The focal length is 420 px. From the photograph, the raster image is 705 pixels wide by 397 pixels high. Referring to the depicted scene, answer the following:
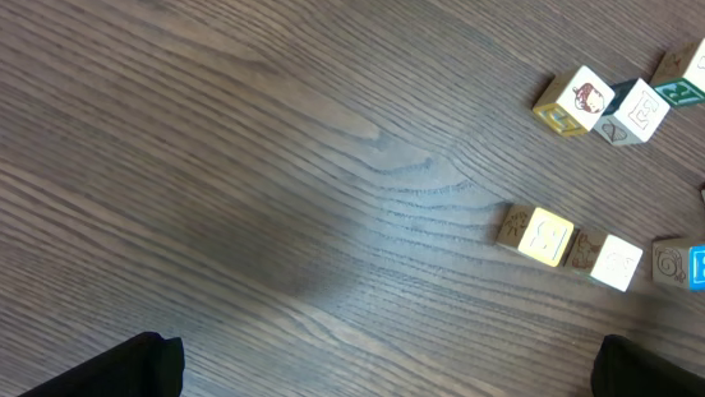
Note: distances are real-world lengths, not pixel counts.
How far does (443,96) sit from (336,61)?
74mm

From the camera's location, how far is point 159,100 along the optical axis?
254mm

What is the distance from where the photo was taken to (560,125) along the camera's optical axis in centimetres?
27.5

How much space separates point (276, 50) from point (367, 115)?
0.225 feet

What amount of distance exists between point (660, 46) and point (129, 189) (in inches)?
14.93

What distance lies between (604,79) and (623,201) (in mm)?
90

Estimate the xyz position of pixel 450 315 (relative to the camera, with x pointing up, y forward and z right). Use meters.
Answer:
(-0.081, 0.282, 0.068)

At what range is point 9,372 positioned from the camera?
9.77 inches

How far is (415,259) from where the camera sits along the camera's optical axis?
0.278 metres

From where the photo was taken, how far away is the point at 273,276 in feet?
0.872

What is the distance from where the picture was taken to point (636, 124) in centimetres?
26.2

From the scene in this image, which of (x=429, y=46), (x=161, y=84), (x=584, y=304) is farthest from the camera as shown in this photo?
(x=584, y=304)

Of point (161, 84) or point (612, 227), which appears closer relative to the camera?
point (161, 84)

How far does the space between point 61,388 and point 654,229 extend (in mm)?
362

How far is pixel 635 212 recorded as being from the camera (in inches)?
11.74

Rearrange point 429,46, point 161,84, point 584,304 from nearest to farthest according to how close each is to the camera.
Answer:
point 161,84 → point 429,46 → point 584,304

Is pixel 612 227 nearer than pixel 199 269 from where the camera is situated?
No

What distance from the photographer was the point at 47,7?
246mm

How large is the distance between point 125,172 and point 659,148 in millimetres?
369

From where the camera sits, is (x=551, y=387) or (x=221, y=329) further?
(x=551, y=387)

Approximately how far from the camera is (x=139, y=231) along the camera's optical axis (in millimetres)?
255

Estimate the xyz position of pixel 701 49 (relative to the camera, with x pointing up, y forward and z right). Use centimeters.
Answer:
(10.0, 26.6, 23.3)

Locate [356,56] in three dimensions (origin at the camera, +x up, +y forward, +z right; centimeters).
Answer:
(9.1, 26.9, 0.3)
